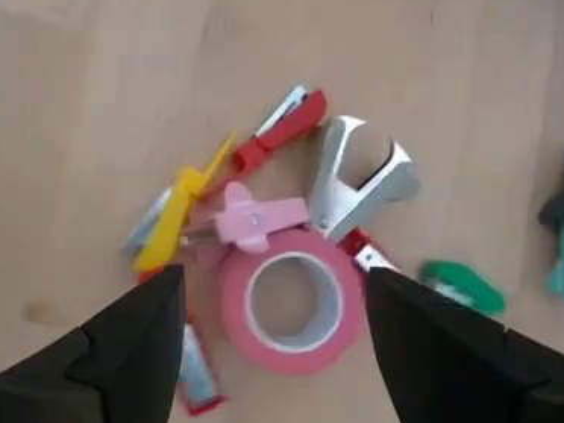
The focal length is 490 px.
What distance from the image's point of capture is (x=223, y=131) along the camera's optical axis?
0.743 feet

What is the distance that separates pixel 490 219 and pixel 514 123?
5.4cm

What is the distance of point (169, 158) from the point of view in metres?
0.218

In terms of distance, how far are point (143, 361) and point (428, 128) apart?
0.716ft

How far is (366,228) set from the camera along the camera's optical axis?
24.3 cm

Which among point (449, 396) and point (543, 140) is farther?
point (543, 140)

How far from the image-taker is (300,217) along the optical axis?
0.701ft

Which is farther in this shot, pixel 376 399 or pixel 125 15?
pixel 376 399

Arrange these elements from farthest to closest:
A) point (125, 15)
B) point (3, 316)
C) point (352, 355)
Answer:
point (352, 355) > point (125, 15) > point (3, 316)

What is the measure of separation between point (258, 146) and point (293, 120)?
2.0cm

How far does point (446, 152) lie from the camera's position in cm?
25.9

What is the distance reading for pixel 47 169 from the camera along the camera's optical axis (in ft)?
0.664

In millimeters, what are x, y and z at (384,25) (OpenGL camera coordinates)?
(51, 95, -255)

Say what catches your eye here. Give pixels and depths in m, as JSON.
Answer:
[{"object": "pink stapler", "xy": [252, 222], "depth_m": 0.188}, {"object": "stapler remover", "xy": [343, 200], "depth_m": 0.223}, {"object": "pink tape", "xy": [281, 310], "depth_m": 0.228}]

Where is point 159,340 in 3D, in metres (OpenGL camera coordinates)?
(-0.020, -0.021, -0.081)

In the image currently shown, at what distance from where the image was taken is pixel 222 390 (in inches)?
8.21

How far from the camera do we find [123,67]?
0.215 meters

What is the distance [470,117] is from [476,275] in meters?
0.083
